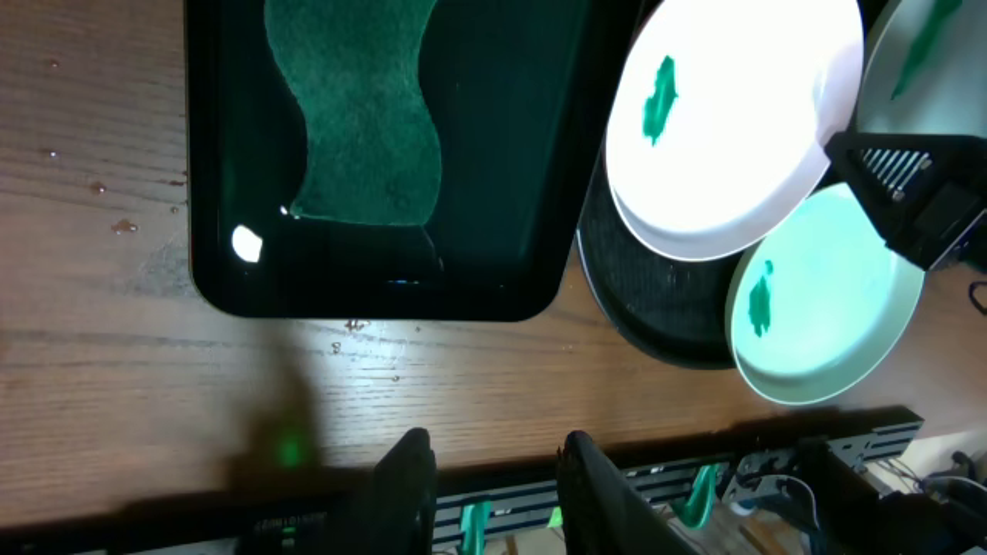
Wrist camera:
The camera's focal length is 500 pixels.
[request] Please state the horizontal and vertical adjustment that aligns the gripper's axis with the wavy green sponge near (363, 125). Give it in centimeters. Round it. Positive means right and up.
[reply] -6, 3
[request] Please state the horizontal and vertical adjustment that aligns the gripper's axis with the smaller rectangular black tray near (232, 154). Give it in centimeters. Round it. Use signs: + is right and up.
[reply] -13, 2
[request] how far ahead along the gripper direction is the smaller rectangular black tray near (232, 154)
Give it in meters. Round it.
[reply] 0.17
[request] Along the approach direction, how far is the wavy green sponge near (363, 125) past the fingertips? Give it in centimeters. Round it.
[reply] 16
